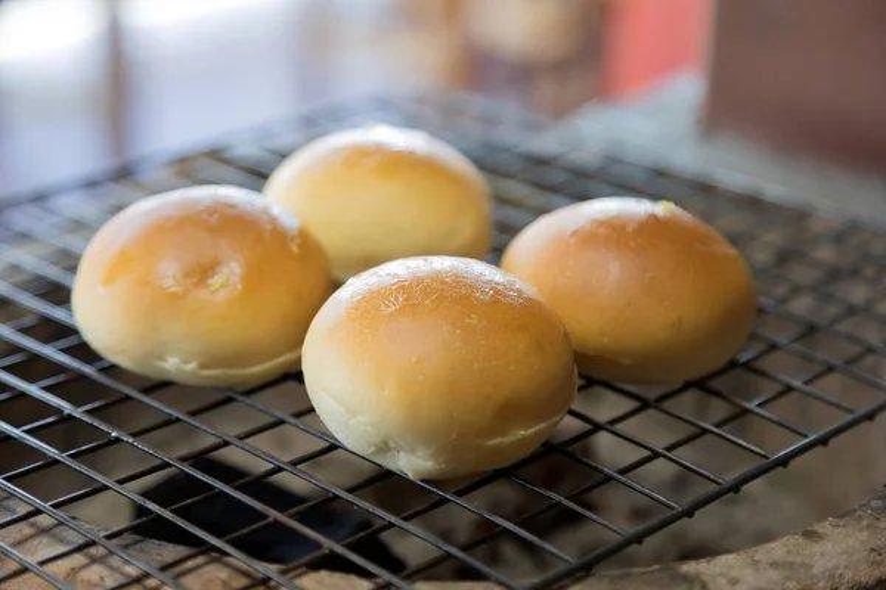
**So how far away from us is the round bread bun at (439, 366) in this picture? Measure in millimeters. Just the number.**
540

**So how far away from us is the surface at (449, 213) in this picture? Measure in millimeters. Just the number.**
648

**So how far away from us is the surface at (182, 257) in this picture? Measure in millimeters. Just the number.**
593

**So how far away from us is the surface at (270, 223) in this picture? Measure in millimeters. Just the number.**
611

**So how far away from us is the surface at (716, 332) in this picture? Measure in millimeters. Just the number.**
600

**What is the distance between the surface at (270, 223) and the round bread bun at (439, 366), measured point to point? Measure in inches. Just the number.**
3.9

